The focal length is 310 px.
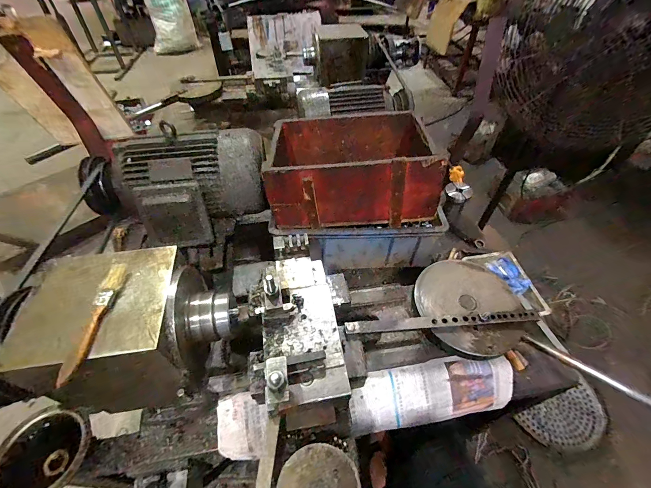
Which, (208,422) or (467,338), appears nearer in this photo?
(467,338)

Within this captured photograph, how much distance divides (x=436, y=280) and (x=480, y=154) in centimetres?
212.2

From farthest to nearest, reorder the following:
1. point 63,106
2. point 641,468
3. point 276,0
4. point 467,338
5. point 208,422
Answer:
point 276,0, point 641,468, point 63,106, point 208,422, point 467,338

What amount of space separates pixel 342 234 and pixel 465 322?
311 millimetres

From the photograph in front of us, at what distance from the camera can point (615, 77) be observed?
1.297 metres

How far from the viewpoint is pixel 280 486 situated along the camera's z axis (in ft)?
1.197

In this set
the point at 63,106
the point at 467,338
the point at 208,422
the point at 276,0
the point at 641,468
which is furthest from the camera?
the point at 276,0

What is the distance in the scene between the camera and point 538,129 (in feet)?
6.577

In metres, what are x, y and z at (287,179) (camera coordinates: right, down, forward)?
(-0.075, -0.129, 0.614)

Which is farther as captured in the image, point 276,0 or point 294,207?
point 276,0

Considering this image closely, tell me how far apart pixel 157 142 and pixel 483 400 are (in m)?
0.823

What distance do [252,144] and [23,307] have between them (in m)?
0.473

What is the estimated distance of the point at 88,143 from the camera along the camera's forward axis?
80.8cm

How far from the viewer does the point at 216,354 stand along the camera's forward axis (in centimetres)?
54.1

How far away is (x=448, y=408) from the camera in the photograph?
0.570 metres

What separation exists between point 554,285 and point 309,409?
5.447ft

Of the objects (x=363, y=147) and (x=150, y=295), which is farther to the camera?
(x=363, y=147)

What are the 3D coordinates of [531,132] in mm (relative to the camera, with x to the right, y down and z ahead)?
(1384, -751, 2062)

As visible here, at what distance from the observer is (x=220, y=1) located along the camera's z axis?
2.250m

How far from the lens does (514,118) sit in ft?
7.036

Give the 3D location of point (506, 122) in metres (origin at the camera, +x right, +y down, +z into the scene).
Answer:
(1.310, -0.879, 2.224)

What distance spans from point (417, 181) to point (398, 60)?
82.7 cm

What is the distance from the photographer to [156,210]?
587mm
